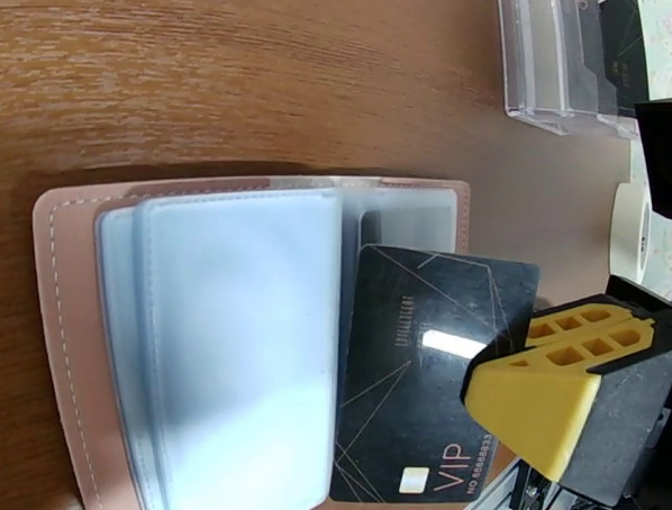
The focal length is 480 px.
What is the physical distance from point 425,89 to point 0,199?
0.463 feet

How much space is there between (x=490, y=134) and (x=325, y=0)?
0.357 ft

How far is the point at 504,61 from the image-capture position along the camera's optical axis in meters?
0.208

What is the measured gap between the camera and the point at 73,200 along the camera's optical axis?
0.082 meters

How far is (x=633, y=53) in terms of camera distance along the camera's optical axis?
0.207 meters

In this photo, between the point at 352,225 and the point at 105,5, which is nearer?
the point at 105,5

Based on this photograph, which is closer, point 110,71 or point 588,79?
point 110,71

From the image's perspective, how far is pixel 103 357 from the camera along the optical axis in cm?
8.8

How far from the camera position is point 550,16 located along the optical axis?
8.50 inches

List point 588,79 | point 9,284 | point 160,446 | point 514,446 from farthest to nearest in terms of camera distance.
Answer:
point 588,79 > point 514,446 > point 160,446 > point 9,284

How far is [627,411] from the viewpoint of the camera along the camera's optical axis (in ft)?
0.350

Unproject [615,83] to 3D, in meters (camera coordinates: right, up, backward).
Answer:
(0.156, 0.099, -0.214)

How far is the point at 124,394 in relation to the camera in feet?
0.296

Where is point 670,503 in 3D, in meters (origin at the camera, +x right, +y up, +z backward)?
(0.114, -0.079, -0.108)

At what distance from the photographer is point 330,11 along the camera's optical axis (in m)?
0.126

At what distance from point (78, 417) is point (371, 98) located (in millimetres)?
121

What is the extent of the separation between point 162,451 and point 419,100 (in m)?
0.138

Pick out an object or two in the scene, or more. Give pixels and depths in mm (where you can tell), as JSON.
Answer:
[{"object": "clear plastic box", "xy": [560, 41]}, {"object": "black credit card", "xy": [424, 378], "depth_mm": 132}]
